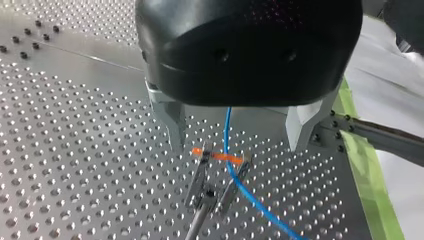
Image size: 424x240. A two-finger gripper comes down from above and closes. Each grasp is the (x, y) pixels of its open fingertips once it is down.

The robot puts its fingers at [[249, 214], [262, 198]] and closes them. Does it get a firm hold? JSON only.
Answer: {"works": true}

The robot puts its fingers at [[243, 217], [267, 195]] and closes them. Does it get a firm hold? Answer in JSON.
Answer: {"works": true}

